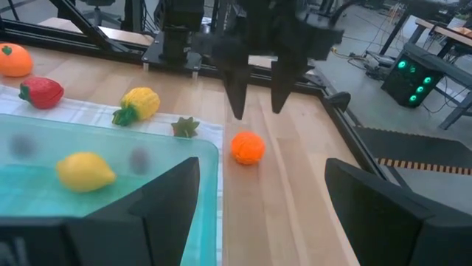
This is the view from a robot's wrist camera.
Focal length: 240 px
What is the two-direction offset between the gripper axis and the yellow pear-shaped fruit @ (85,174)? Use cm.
left by 16.8 centimeters / down by 7.4 centimeters

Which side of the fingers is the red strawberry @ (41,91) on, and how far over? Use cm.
left by 28.4 centimeters

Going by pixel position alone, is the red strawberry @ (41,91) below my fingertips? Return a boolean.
false

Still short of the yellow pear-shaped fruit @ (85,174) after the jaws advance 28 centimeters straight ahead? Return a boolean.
false

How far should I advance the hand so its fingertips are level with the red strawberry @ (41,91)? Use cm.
about 23.5 centimeters

